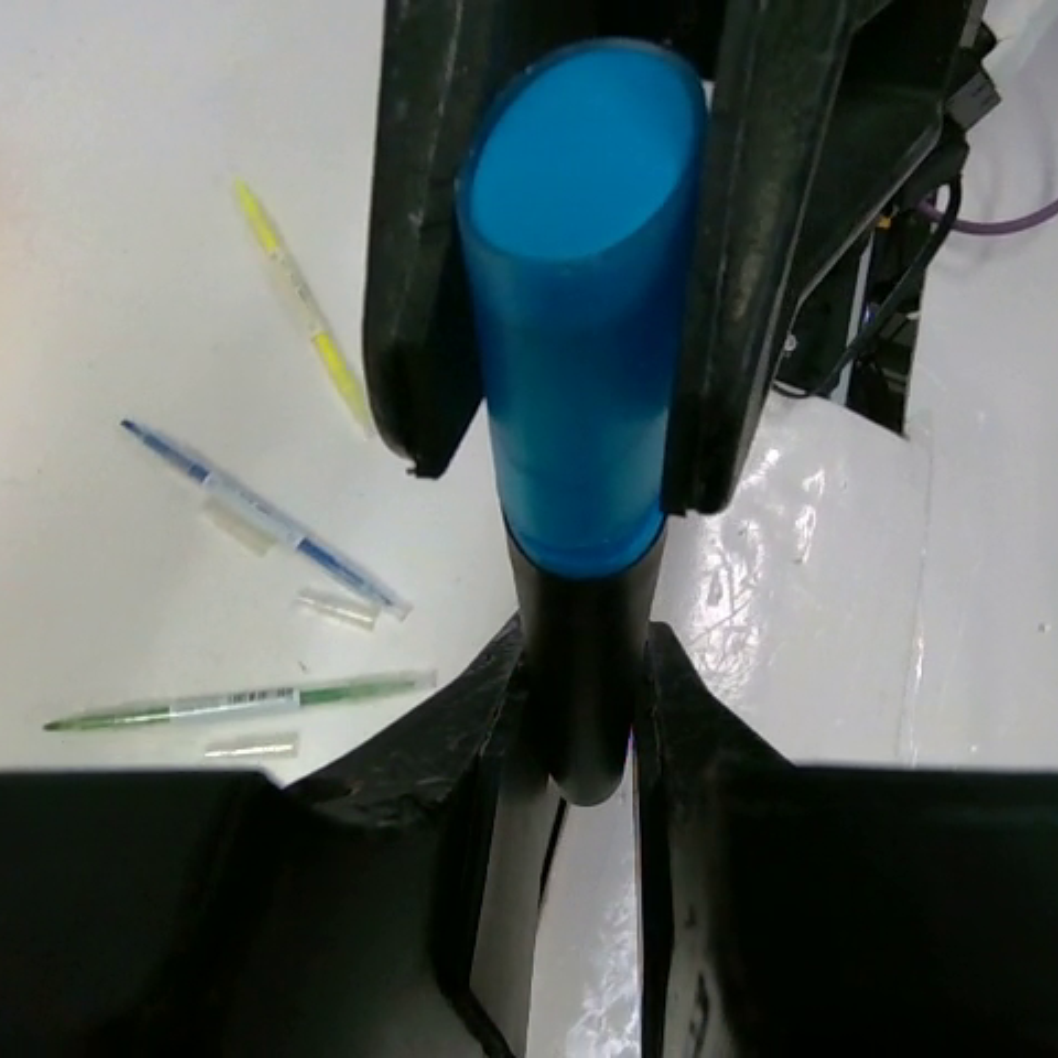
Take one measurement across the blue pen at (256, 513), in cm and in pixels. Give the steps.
Physical size: about 14.5 cm
Edges: (123, 421), (404, 615)
Apparent size = sqrt((404 - 123)^2 + (615 - 421)^2) = 341 px
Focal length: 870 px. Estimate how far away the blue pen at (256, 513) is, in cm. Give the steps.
Distance from the camera = focal length * physical size / apparent size = 870 * 14.5 / 341 = 37.0 cm
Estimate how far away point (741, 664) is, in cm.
40.1
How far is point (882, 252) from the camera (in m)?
0.479
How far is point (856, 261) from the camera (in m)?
0.474
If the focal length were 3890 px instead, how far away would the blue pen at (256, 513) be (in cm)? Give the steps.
Distance from the camera = focal length * physical size / apparent size = 3890 * 14.5 / 341 = 165.4 cm
